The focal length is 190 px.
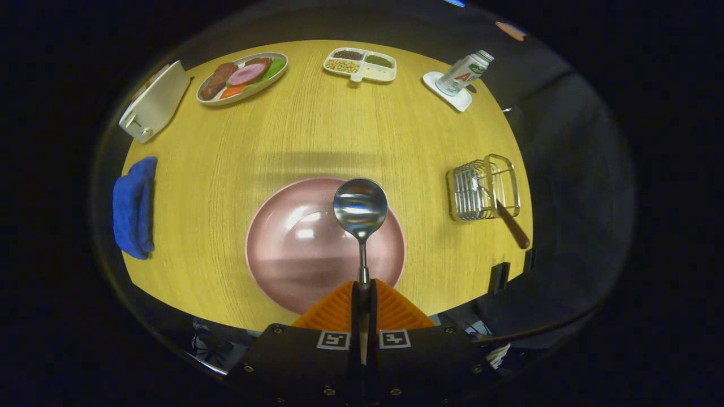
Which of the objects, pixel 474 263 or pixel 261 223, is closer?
pixel 261 223

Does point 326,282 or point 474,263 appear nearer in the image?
point 326,282

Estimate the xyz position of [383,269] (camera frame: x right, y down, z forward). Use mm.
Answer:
(25, 92, 244)

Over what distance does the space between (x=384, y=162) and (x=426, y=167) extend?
77 mm

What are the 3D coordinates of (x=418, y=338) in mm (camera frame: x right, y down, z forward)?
(23, 64, 61)

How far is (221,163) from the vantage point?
0.211m

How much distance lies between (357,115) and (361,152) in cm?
8.5

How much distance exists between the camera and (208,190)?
201mm

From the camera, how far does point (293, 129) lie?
247 mm

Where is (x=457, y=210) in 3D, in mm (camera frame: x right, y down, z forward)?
(151, -1, 281)

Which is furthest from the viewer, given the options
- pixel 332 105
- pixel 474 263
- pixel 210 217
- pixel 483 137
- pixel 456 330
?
pixel 483 137

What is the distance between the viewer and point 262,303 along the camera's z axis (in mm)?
202

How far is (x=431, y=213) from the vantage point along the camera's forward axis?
0.289m

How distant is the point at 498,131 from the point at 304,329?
638 mm

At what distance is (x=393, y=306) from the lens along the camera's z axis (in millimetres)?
99

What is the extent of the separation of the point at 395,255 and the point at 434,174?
0.564 ft

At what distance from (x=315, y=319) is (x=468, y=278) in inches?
12.75

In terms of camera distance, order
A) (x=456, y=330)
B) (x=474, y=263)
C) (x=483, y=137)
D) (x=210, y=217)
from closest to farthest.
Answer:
1. (x=456, y=330)
2. (x=210, y=217)
3. (x=474, y=263)
4. (x=483, y=137)

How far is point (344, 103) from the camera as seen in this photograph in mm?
276

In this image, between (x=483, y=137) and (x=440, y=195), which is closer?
(x=440, y=195)

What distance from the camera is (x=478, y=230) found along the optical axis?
12.43 inches

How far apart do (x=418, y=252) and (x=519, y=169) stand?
0.453 m

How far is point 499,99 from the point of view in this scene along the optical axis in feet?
1.773
